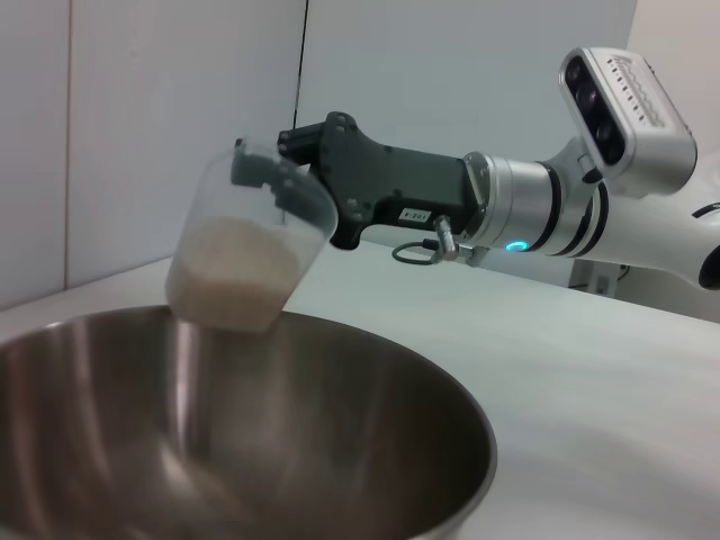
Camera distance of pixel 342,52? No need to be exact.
The depth is 36 in.
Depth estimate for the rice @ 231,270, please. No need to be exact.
I'd estimate 14 in.
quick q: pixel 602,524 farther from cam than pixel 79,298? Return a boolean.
false
